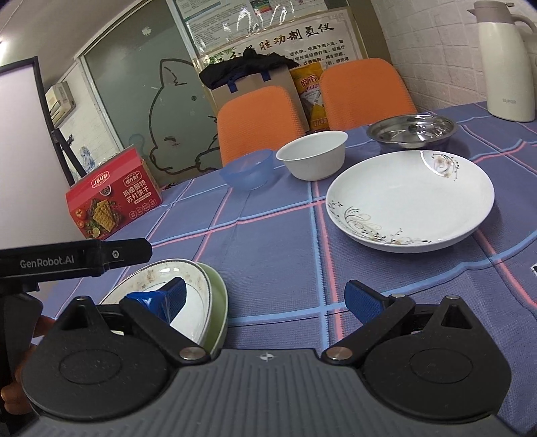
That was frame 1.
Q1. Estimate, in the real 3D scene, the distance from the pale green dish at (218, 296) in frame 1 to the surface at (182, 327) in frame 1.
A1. My estimate is 4.6cm.

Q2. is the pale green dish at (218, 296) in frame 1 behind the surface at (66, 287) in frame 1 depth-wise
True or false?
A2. False.

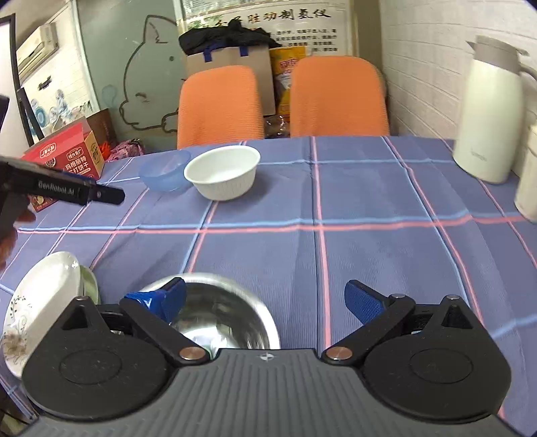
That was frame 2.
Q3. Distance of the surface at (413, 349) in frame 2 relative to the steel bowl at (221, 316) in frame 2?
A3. About 16.0cm.

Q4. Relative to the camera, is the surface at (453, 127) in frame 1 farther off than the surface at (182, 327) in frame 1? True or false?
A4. True.

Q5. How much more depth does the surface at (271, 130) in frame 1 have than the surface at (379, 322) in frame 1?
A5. Roughly 84.6cm farther from the camera.

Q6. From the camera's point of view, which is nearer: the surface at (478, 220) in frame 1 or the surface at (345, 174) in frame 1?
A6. The surface at (478, 220) in frame 1 is nearer the lens.

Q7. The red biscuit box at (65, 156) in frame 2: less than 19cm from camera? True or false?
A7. False.

